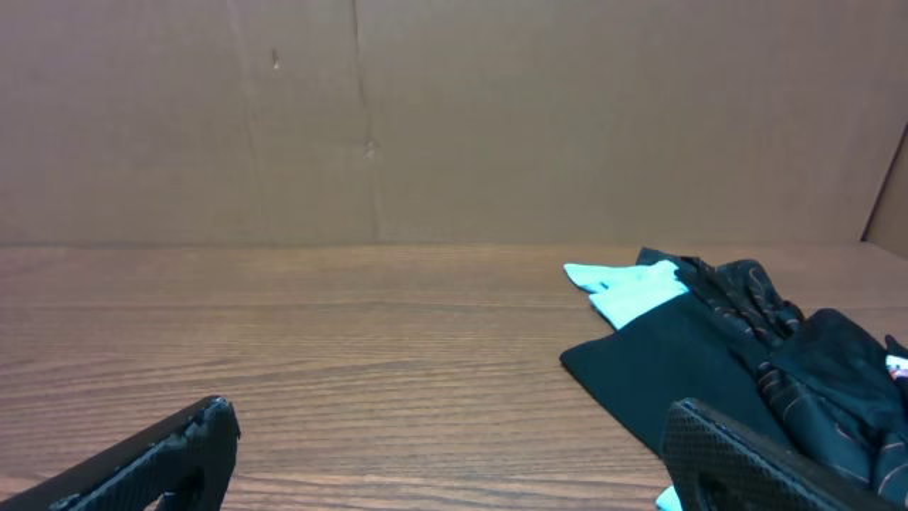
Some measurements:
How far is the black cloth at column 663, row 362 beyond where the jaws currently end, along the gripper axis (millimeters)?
234

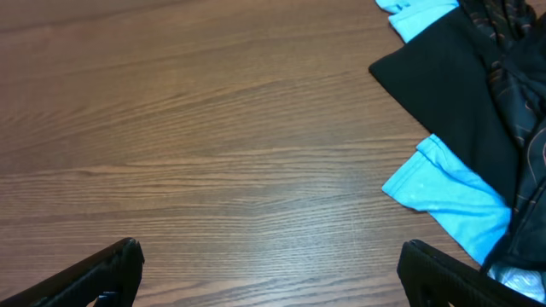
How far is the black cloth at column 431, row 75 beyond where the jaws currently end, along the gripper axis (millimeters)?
316

